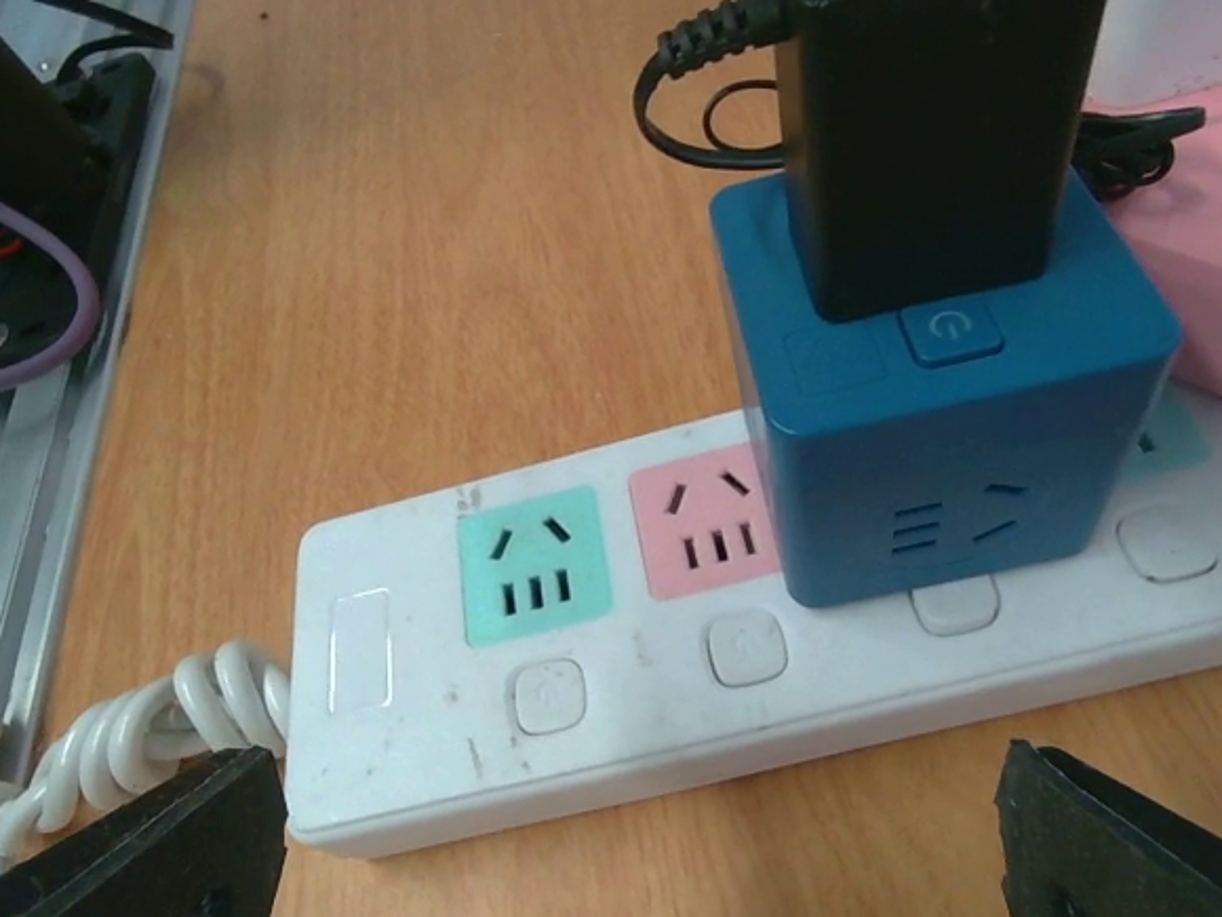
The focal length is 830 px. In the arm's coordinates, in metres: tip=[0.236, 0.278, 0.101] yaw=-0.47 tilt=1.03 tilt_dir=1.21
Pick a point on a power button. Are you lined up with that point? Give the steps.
Power button: pixel (949, 332)
Where the gripper would land if lowered vertically: (720, 896)
Error right in the picture ≈ 0.047 m
Error up in the picture ≈ 0.063 m
Picture right, in the arm's axes = (cos(yaw), sin(yaw)) = (cos(-0.47), sin(-0.47)) = (0.892, -0.453)
Picture up, in the arm's axes = (-sin(yaw), cos(yaw)) = (0.453, 0.892)
Move = error right × picture right + error up × picture up = 0.047 × (0.892, -0.453) + 0.063 × (0.453, 0.892) = (0.070, 0.035) m
Goal = tip + move = (0.236, 0.278) + (0.070, 0.035) = (0.306, 0.313) m
Length of the move = √(0.070² + 0.035²) = 0.078 m
Lined up (within 0.02 m)? 0.078 ≥ 0.02, so no
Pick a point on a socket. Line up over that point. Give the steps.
Socket: pixel (702, 517)
Where the gripper would land if lowered vertically: (720, 896)
Error right in the picture ≈ 0.003 m
Error up in the picture ≈ 0.073 m
Picture right, in the arm's axes = (cos(yaw), sin(yaw)) = (cos(-0.47), sin(-0.47)) = (0.892, -0.453)
Picture up, in the arm's axes = (-sin(yaw), cos(yaw)) = (0.453, 0.892)
Move = error right × picture right + error up × picture up = 0.003 × (0.892, -0.453) + 0.073 × (0.453, 0.892) = (0.036, 0.064) m
Goal = tip + move = (0.236, 0.278) + (0.036, 0.064) = (0.272, 0.342) m
Length of the move = √(0.036² + 0.064²) = 0.073 m
Lined up already (within 0.02 m)? 0.073 ≥ 0.02, so no
